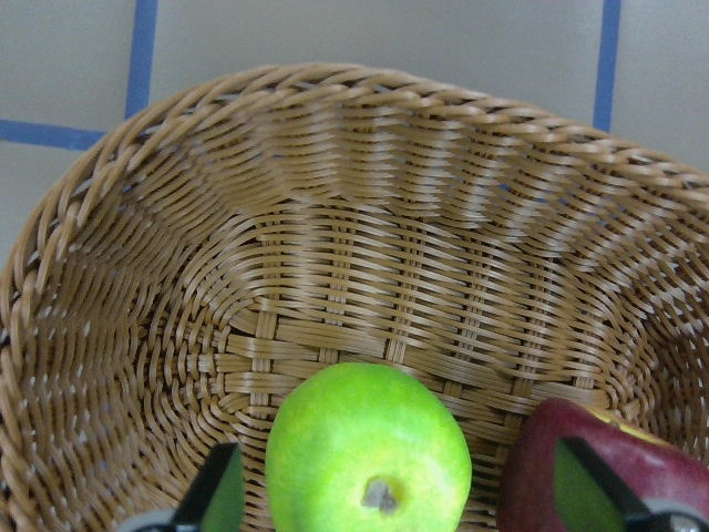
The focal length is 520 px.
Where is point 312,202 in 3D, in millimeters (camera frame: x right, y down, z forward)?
(-21, -30, 242)

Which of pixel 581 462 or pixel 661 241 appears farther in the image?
pixel 661 241

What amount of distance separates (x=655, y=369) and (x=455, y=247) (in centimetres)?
12.6

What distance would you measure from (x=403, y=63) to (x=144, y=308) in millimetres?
172

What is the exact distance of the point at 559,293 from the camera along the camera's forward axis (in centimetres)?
26.0

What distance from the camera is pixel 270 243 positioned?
23.8 cm

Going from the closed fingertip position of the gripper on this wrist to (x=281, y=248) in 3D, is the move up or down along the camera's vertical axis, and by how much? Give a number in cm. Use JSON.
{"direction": "up", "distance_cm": 6.6}

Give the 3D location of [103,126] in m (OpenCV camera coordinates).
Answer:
(-0.118, -0.065, 0.240)

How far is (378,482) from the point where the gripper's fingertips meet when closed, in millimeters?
24

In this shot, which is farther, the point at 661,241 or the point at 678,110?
the point at 678,110

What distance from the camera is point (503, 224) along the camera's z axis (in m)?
0.246

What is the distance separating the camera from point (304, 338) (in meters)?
0.240

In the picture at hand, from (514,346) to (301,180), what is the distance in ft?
0.426

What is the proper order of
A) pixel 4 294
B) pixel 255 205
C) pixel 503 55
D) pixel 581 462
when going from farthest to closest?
pixel 503 55
pixel 255 205
pixel 4 294
pixel 581 462

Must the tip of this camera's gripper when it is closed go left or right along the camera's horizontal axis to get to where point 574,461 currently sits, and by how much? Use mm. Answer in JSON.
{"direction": "right", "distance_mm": 44}

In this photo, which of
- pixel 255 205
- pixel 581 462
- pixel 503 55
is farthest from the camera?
pixel 503 55

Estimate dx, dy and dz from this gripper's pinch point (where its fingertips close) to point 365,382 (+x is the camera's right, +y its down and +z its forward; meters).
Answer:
(-0.009, -0.014, 0.033)

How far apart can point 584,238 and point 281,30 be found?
177 millimetres

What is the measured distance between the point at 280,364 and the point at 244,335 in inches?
0.85

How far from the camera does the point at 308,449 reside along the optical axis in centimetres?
18.0

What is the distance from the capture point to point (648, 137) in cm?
27.9

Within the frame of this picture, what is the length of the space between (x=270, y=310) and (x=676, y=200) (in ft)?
0.599

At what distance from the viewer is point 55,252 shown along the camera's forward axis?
6.88 inches

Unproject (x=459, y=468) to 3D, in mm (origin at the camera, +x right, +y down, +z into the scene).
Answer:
(37, 73, 186)

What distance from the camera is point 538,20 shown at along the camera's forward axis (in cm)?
26.9

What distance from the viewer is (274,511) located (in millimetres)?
185
